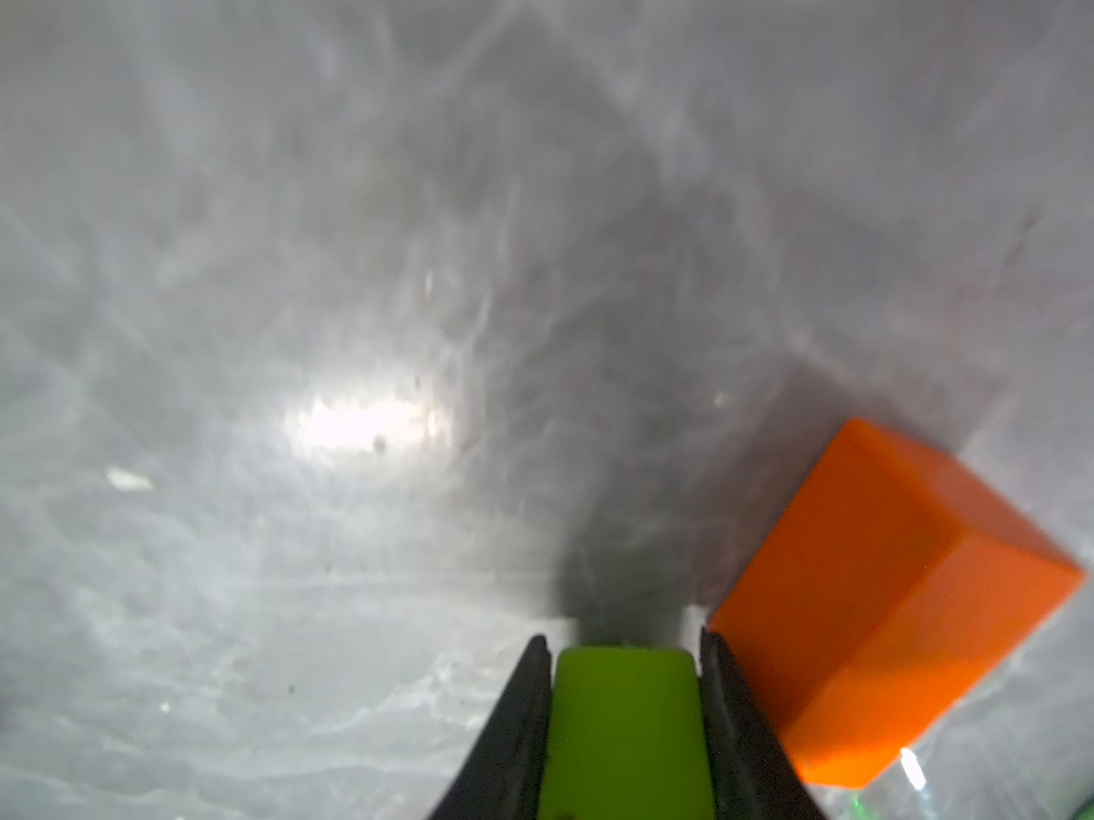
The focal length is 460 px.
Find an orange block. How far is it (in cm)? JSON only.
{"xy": [900, 582], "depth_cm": 6.7}
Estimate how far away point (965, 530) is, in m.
0.06
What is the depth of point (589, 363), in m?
0.08
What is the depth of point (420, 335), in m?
0.07
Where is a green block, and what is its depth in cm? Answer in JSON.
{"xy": [626, 741], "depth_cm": 7.3}
